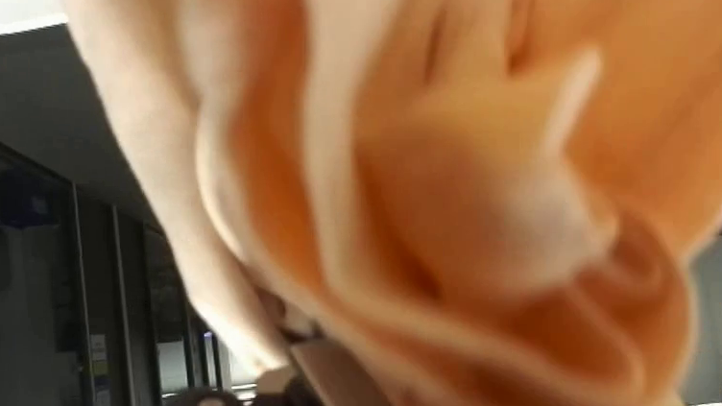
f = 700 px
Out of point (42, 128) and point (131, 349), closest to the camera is point (42, 128).
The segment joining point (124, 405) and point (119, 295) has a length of 0.74 m.
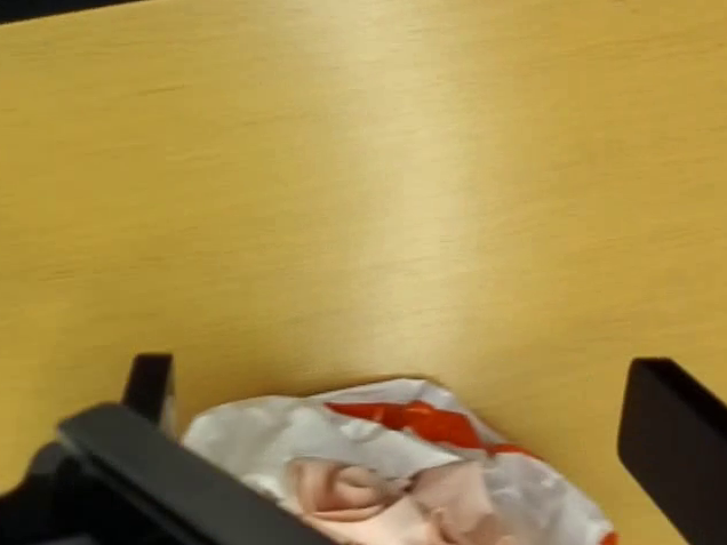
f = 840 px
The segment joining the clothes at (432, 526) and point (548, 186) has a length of 0.22 m.
